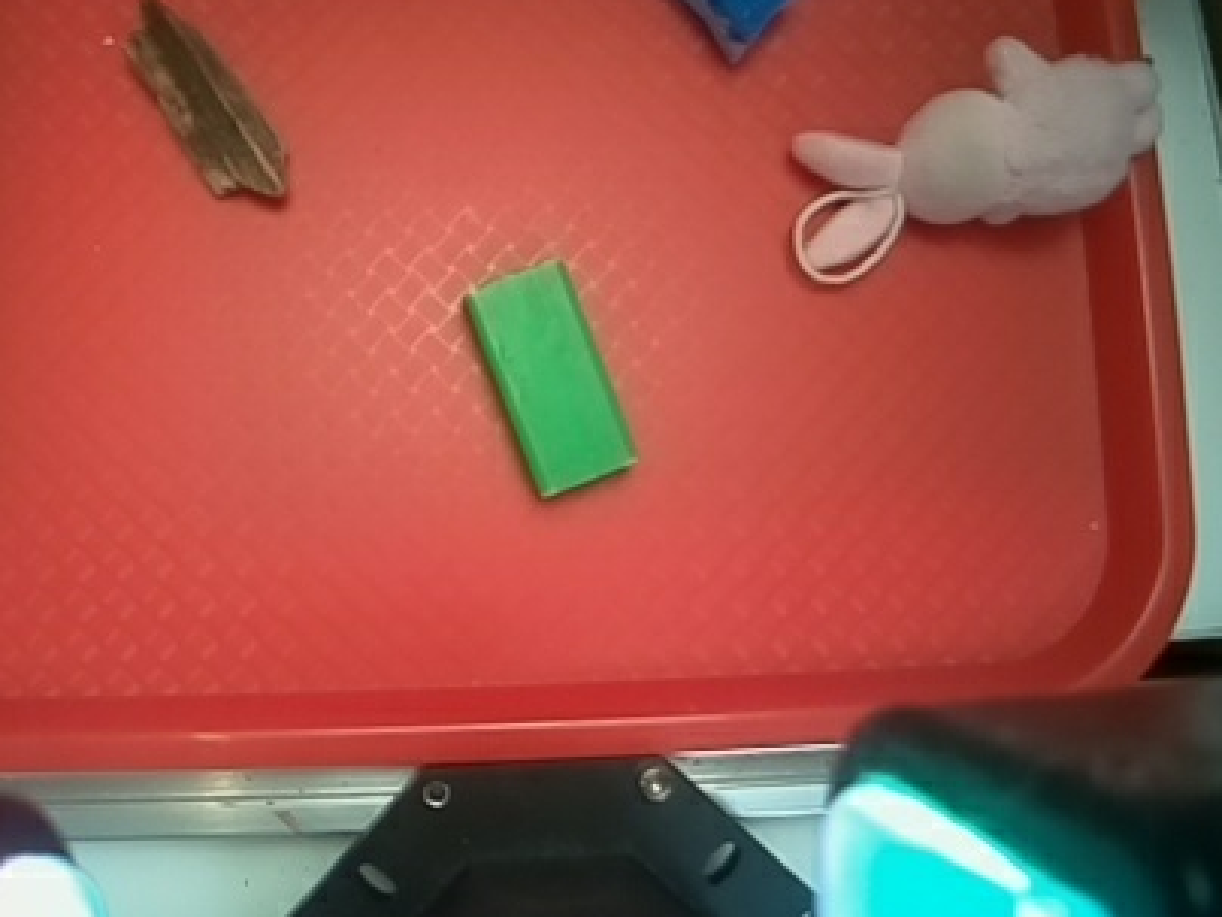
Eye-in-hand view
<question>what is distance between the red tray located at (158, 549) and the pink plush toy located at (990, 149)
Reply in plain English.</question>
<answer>The distance separating the red tray located at (158, 549) and the pink plush toy located at (990, 149) is roughly 249 mm.</answer>
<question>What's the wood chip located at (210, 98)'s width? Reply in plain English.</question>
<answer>A grasp on the wood chip located at (210, 98) requires a jaw opening of about 23 mm.</answer>
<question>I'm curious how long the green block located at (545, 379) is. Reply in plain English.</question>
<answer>Based on the photo, the length of the green block located at (545, 379) is estimated at 59 mm.</answer>
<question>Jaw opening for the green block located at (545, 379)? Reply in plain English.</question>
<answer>Side to side, the width of the green block located at (545, 379) is about 28 mm.</answer>
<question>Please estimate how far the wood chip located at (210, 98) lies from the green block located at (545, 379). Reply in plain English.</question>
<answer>Measured in 3D, the distance from the wood chip located at (210, 98) to the green block located at (545, 379) is 123 mm.</answer>
